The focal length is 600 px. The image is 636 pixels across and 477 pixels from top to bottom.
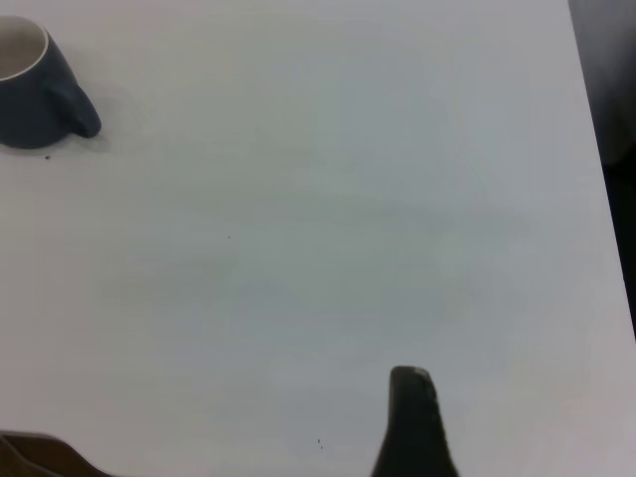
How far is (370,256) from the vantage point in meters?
0.514

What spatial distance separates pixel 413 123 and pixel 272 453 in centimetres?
32.8

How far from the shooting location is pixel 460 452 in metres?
0.443

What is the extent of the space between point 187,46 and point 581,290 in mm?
440

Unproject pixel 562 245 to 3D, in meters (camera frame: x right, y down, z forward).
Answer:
(0.216, 0.002, 0.525)

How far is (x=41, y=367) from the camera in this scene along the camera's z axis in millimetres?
461

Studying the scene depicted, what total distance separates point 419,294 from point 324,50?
28.1cm

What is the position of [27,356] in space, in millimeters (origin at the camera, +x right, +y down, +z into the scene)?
(-217, 86, 465)

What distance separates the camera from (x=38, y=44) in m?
0.524

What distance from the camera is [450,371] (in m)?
0.471

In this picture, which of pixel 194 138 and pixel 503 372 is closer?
pixel 503 372

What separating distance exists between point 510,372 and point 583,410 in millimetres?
59

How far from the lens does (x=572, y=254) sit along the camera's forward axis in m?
0.522

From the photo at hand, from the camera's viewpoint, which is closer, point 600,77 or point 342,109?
point 342,109

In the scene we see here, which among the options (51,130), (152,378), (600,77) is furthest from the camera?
(600,77)

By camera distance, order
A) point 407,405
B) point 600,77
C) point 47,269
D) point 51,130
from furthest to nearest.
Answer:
1. point 600,77
2. point 51,130
3. point 47,269
4. point 407,405

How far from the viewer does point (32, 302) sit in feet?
1.590

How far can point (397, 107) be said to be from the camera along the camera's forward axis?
0.590 metres

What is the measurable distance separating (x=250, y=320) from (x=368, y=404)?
0.369 ft

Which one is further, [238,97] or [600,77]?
[600,77]

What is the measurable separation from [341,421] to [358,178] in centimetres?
21.8

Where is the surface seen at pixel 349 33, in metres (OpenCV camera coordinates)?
(0.038, -0.220, 0.634)

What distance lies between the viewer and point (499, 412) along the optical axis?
45.7cm
